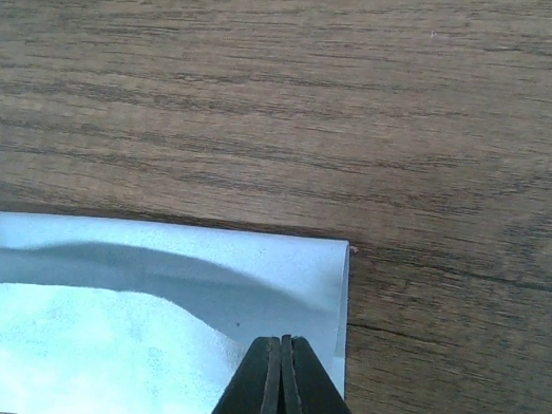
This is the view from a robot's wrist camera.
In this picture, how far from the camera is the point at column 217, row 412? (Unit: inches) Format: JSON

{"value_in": 2.4}

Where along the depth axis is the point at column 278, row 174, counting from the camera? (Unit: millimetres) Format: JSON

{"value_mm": 128}

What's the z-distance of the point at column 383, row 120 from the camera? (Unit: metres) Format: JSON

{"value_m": 0.122}

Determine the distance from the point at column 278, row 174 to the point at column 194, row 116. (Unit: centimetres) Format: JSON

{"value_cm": 3.4}

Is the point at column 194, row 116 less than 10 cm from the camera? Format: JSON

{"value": false}

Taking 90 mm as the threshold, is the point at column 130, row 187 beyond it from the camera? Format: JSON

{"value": true}

